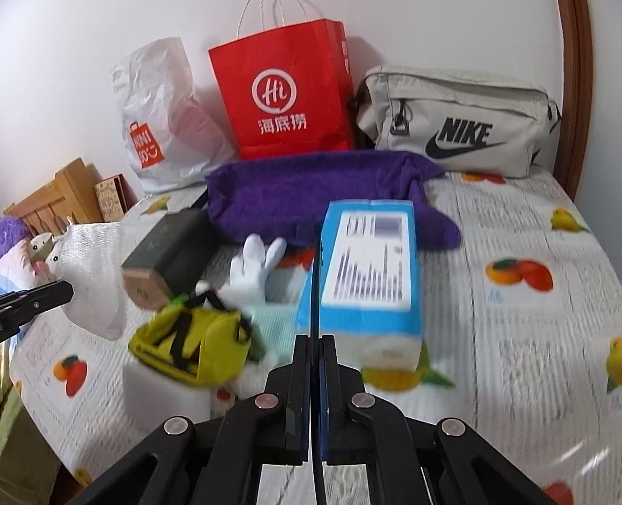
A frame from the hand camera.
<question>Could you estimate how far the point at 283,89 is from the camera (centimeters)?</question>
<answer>45.1 cm</answer>
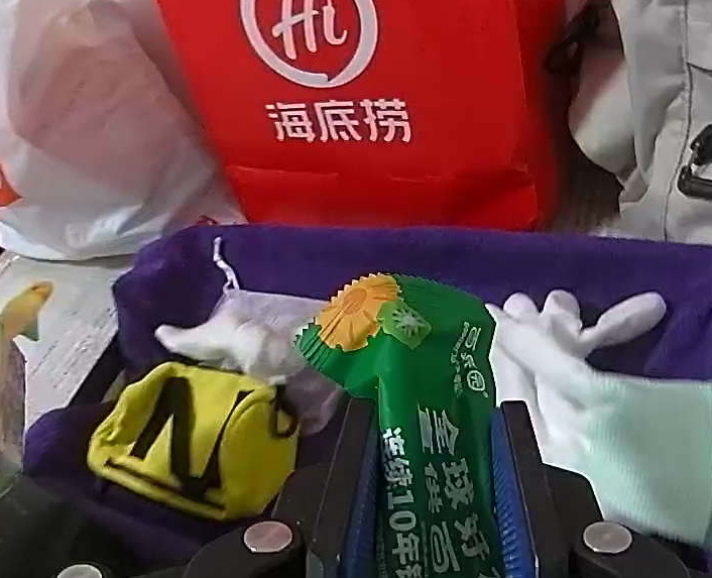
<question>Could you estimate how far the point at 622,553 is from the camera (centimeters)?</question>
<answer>7.2 cm</answer>
